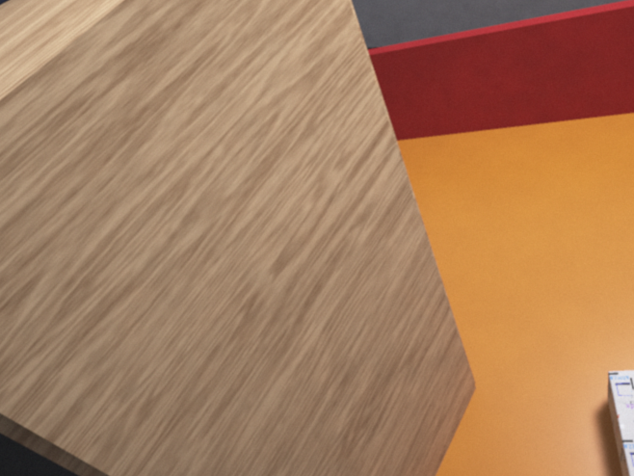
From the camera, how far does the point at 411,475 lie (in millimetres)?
605

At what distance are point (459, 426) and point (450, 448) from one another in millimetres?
31

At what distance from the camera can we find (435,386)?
606 mm

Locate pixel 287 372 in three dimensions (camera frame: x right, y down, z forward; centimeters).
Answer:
(-2.0, 9.4, 38.5)

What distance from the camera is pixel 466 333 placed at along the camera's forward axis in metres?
0.779

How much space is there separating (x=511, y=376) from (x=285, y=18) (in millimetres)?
571

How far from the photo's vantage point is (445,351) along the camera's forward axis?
61.0 cm

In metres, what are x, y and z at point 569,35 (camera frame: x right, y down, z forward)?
(0.403, -0.323, 0.873)

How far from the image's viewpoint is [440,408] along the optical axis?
633 mm

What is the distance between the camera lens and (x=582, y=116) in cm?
97.6

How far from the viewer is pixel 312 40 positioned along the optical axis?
339 mm

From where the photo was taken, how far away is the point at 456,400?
0.670 meters

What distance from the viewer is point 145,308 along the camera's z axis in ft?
0.920

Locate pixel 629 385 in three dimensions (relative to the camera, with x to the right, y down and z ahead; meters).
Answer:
(0.341, 0.162, 0.590)
